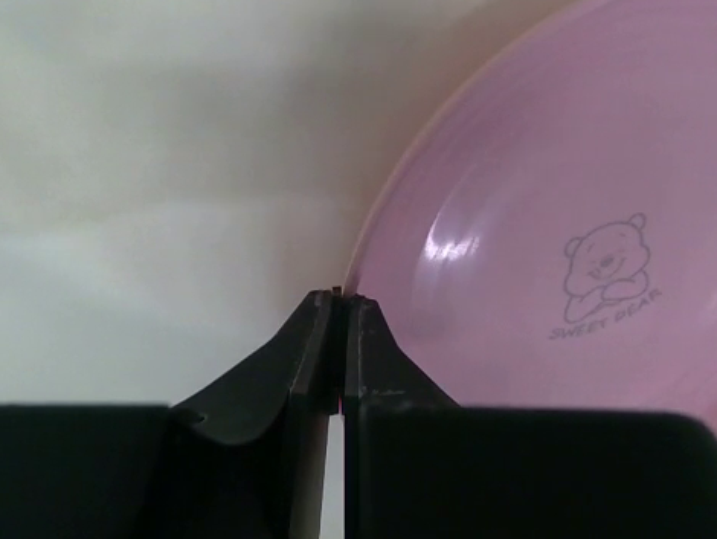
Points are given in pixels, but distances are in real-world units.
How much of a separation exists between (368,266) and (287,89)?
0.054 m

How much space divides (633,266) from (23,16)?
0.618 feet

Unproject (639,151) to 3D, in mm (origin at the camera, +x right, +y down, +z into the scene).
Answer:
(83, -35, 173)

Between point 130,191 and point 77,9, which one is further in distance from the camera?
point 130,191

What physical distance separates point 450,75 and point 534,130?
2.8cm

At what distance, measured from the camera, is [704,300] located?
0.215 m

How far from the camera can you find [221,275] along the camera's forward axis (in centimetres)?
17.4

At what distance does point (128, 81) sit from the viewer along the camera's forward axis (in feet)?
0.464

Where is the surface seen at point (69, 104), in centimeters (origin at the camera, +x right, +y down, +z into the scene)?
(-6.9, -3.9, 14.1)

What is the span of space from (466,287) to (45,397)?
5.23 inches

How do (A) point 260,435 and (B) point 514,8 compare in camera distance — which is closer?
(A) point 260,435

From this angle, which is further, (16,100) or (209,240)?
(209,240)

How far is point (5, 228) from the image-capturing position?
154mm

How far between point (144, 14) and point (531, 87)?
97 millimetres

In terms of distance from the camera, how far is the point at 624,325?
213 mm

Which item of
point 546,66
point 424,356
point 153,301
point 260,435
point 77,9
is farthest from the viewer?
point 424,356

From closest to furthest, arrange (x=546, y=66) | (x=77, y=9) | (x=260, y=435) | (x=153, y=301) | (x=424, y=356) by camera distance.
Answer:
(x=260, y=435) < (x=77, y=9) < (x=546, y=66) < (x=153, y=301) < (x=424, y=356)

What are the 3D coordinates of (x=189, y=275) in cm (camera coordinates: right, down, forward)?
(-4.8, 0.2, 17.1)

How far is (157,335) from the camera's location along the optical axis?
0.588 feet

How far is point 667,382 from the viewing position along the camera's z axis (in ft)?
0.765

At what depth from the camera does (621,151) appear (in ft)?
0.564

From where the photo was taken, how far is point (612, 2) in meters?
0.143

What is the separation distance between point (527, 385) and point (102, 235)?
15.0 cm
